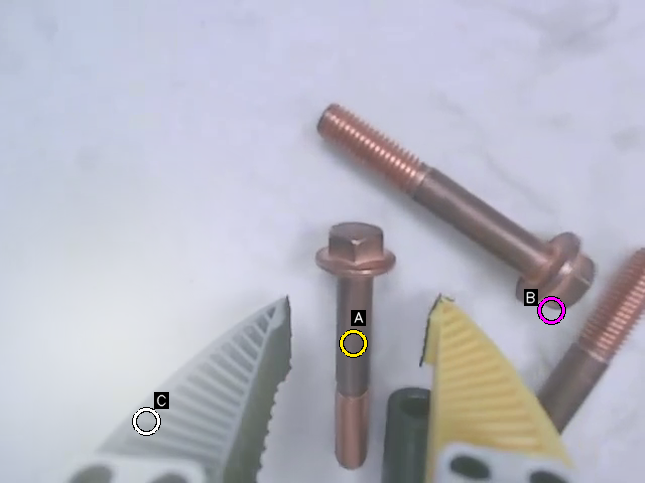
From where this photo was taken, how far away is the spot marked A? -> 0.118 metres
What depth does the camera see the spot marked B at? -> 0.120 metres
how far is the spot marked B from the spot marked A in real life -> 0.053 metres
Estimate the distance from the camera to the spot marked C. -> 0.085 metres
